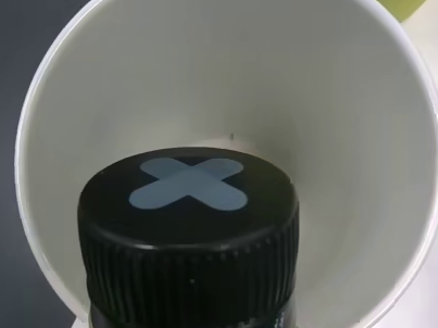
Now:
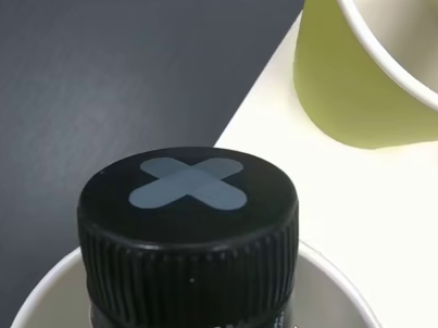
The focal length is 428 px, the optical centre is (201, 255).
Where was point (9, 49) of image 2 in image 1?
[12, 73]
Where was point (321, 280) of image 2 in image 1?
[338, 14]
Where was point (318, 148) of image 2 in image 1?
hidden
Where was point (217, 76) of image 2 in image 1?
hidden
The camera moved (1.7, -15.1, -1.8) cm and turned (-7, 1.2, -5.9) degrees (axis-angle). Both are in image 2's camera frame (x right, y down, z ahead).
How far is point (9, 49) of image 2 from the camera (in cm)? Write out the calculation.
In image 1: (12, 73)
Lens distortion: small
Without the rotation = (12, 73) rotated by (7, -1.2, 5.9) degrees = (12, -16)
Disparity in y = -16 - 49 = -65 px
Pixels from centre = -16 - 255 = -271 px
Depth = (focal length * move down - pixels from centre * move ahead) / disparity = (428 * (-15.1) - (-271) * (-1.8)) / (-65) = (-6462.8 - 487.8) / (-65) = -6950.6 / (-65) = 106.9 cm
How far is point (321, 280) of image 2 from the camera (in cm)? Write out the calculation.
In image 1: (338, 14)
Lens distortion: small
Without the rotation = (338, 14) rotated by (7, -1.2, 5.9) degrees = (367, -41)
Disparity in y = -41 - 280 = -321 px
Pixels from centre = -41 - 255 = -296 px
Depth = (focal length * move down - pixels from centre * move ahead) / disparity = (428 * (-15.1) - (-296) * (-1.8)) / (-321) = (-6462.8 - 532.8) / (-321) = -6995.6 / (-321) = 21.8 cm
